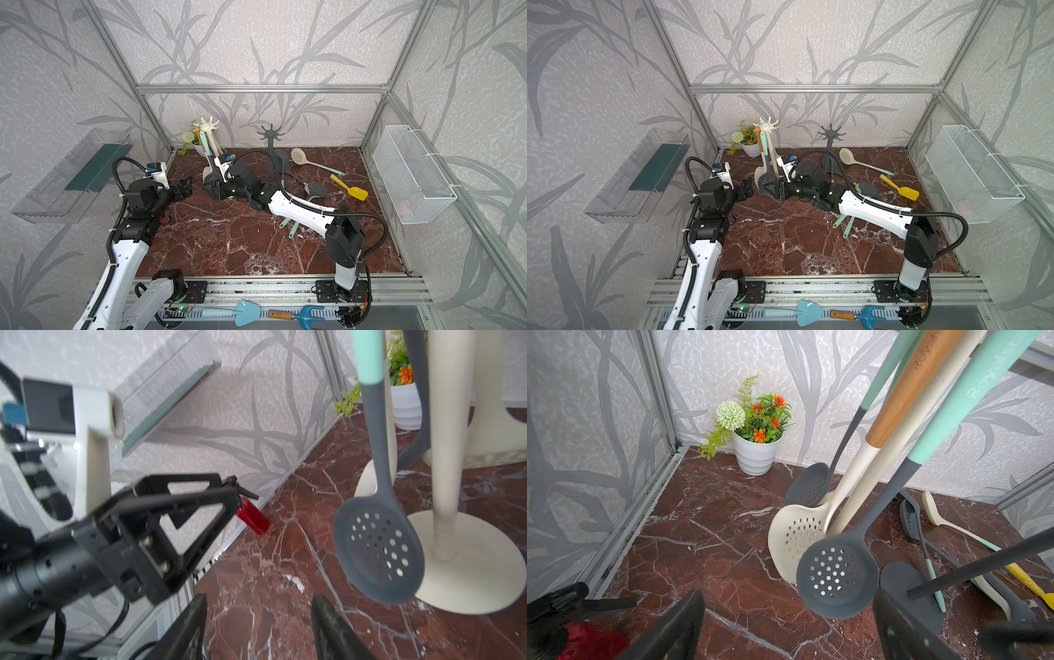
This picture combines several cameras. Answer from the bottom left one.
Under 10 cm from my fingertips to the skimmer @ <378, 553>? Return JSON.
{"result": false}
